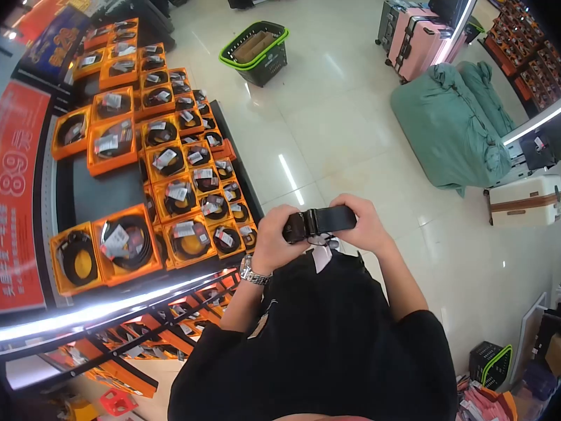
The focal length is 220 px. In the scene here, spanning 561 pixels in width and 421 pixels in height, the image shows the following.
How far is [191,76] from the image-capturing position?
1968 millimetres

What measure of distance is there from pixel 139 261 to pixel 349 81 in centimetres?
190.8

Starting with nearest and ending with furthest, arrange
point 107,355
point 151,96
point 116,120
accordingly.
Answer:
point 107,355 < point 116,120 < point 151,96

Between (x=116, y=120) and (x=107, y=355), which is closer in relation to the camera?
(x=107, y=355)

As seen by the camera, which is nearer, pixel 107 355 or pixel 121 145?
pixel 107 355

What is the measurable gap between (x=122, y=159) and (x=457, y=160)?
1681mm

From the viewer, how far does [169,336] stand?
602 millimetres

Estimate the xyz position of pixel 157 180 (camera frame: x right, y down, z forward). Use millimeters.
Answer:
(-443, -114, 689)

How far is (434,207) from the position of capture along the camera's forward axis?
1.33 meters

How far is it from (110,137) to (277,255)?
21.62 inches

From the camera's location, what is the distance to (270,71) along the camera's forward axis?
5.115 feet

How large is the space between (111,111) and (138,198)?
33.8 cm

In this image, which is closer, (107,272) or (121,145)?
(107,272)

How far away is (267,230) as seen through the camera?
1.102 ft

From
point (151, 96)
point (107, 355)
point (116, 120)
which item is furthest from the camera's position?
point (151, 96)

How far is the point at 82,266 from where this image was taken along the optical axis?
1.102ft

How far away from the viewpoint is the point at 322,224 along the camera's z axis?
1.057 ft

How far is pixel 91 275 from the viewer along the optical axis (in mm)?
330

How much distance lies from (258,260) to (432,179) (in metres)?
1.51

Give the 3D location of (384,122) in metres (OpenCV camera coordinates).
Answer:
(0.820, -0.697, 1.470)

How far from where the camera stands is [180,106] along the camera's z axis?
3.569 feet

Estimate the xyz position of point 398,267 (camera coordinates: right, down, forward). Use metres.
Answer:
(0.201, 0.095, 0.321)

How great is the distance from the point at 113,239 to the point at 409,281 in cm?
59.7
